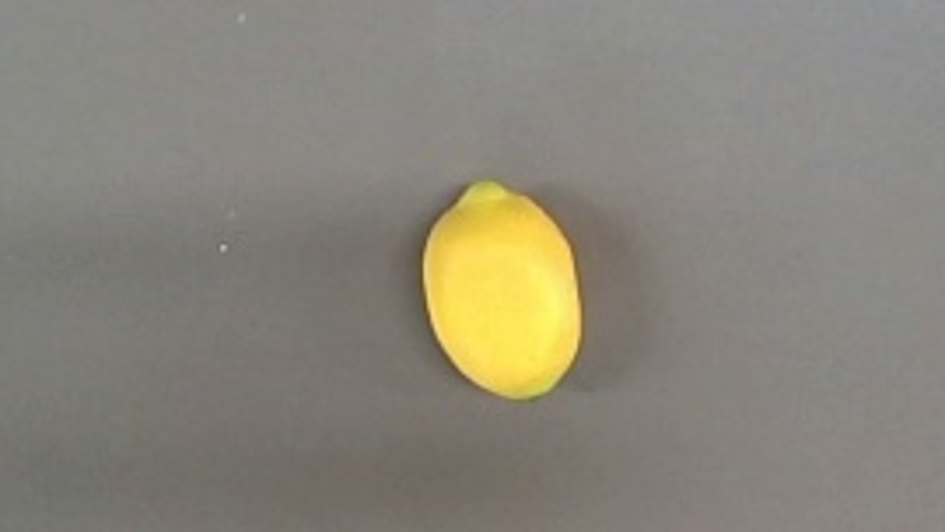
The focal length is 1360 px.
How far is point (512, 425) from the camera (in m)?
0.608
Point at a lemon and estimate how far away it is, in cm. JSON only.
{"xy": [495, 257], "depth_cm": 53.5}
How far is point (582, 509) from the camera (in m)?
0.618
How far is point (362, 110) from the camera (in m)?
0.572
